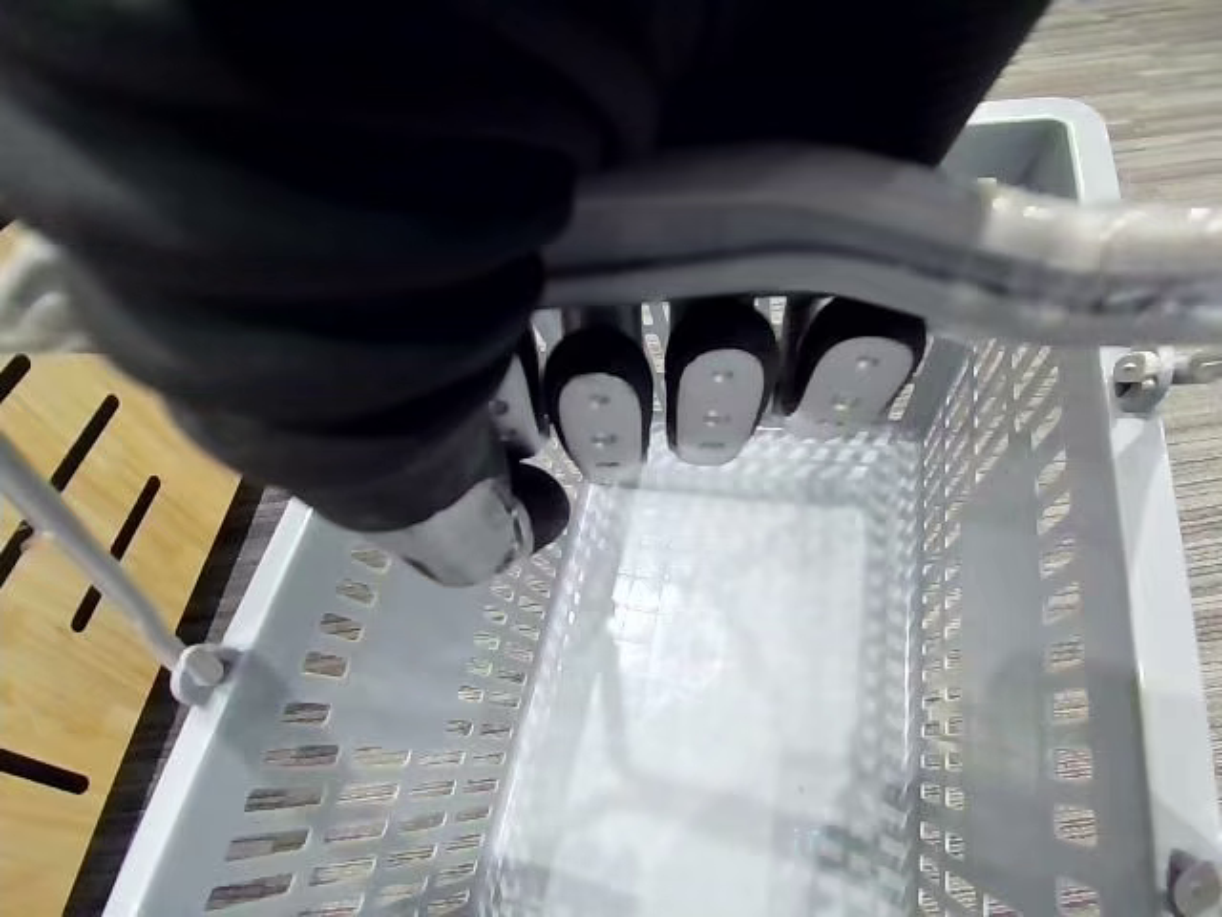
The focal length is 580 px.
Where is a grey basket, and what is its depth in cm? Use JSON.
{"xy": [875, 673], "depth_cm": 33.2}
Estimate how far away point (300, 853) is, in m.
0.20
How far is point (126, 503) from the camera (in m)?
0.64
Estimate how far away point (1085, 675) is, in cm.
14.2
